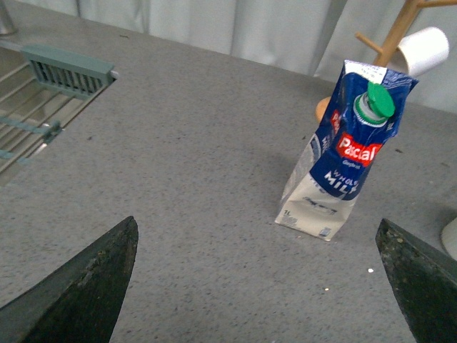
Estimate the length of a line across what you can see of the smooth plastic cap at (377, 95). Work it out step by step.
Actual span ≈ 3.3 cm
Edge pixels: (370, 81), (388, 117)
Apparent span = √((388 - 370)² + (117 - 81)²) = 40 px
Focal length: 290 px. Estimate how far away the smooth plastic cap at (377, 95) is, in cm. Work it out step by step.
Distance from the camera = focal length · actual span / apparent span = 290 · 3.3 / 40 = 23.9 cm
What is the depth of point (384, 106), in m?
0.23
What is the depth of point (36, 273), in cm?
29.3
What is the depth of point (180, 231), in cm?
34.7
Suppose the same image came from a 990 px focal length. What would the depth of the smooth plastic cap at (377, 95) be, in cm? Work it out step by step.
Distance from the camera = focal length · actual span / apparent span = 990 · 3.3 / 40 = 81.7 cm
